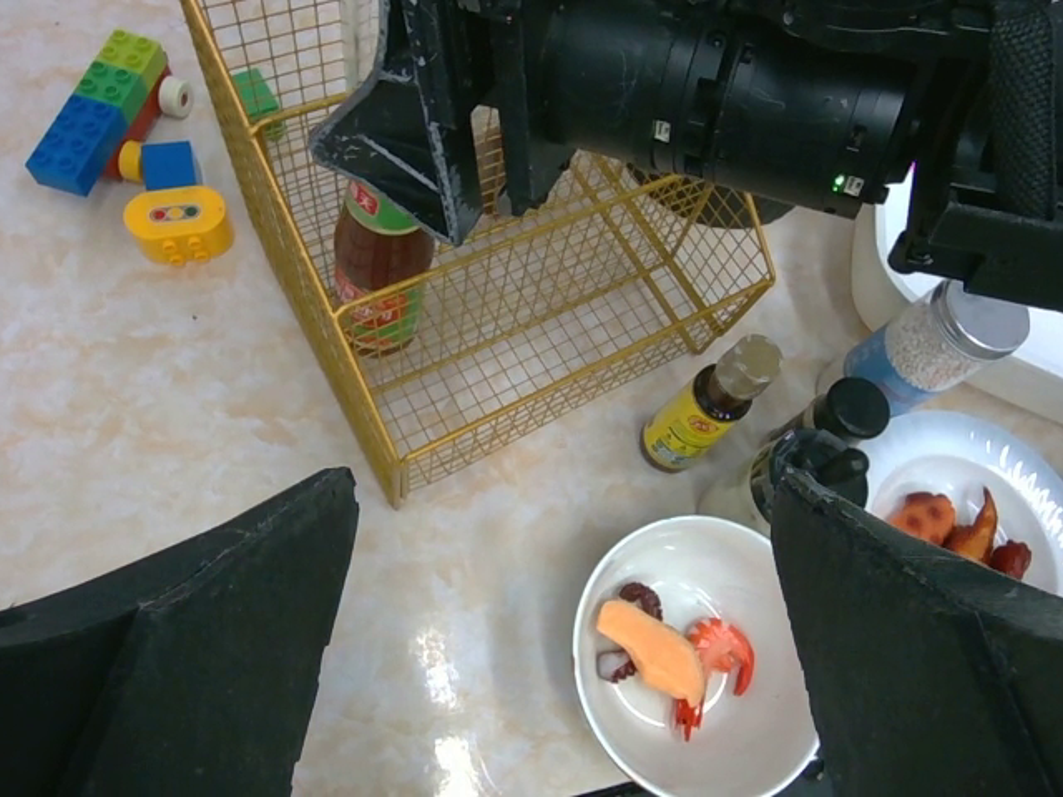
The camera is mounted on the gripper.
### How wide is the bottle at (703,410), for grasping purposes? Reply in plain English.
The bottle at (703,410) has a width of 3.4 cm.

